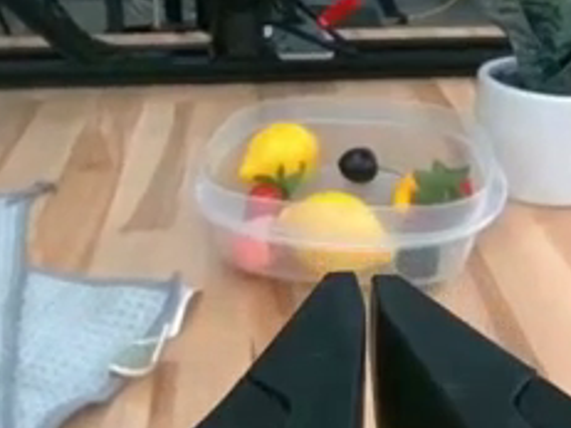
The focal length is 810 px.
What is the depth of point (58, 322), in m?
0.39
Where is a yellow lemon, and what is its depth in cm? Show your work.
Pixel: (329, 221)
Endpoints: (315, 192), (353, 270)
Span in the image = sqrt((353 - 315)^2 + (270 - 192)^2) = 87 px
True span ≈ 4.4 cm
Depth = focal length * true span / span in the image = 810 * 4.4 / 87 = 41.0 cm
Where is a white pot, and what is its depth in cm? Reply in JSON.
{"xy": [554, 134], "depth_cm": 48.9}
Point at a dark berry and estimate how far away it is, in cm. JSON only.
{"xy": [357, 162], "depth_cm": 51.9}
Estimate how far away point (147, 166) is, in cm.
56.8
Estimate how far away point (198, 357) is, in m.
0.37
